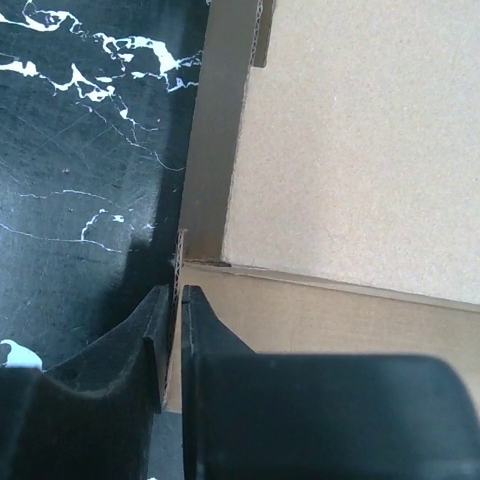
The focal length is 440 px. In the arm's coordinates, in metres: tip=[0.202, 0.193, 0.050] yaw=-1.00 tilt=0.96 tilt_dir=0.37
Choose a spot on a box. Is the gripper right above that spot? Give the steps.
Box: at (400, 210)
Going straight down, the gripper lands at: (152, 291)
Offset right in the picture ≈ 0.073 m
Offset up in the picture ≈ 0.028 m
Picture right, in the arm's axes = (cos(yaw), sin(yaw)) = (cos(-1.00), sin(-1.00)) = (0.540, -0.841)
Picture up, in the arm's axes = (-sin(yaw), cos(yaw)) = (0.841, 0.540)
Move = offset right * picture right + offset up * picture up = 0.073 * (0.540, -0.841) + 0.028 * (0.841, 0.540) = (0.063, -0.046) m
Target = tip + move = (0.202, 0.193) + (0.063, -0.046) = (0.265, 0.147) m
Distance to move = sqrt(0.063^2 + (-0.046)^2) = 0.078 m
Lined up (within 0.02 m)? 0.078 >= 0.02, so no
